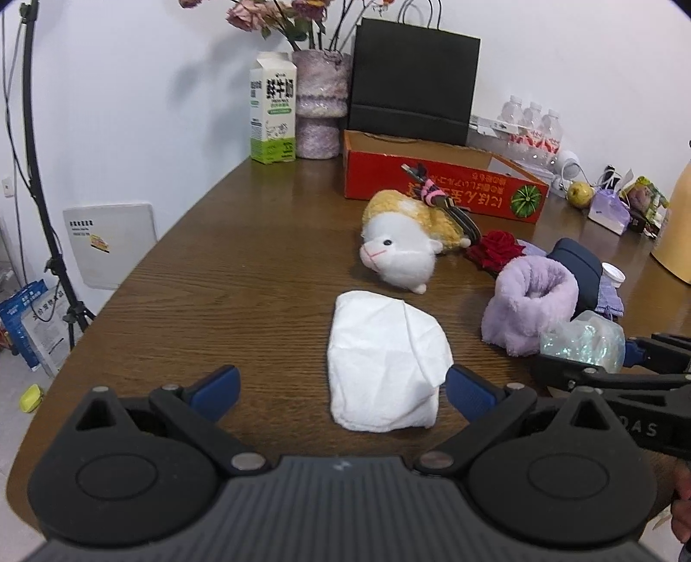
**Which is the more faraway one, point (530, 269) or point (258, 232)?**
point (258, 232)

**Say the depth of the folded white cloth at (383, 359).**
190mm

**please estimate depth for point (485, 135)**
599mm

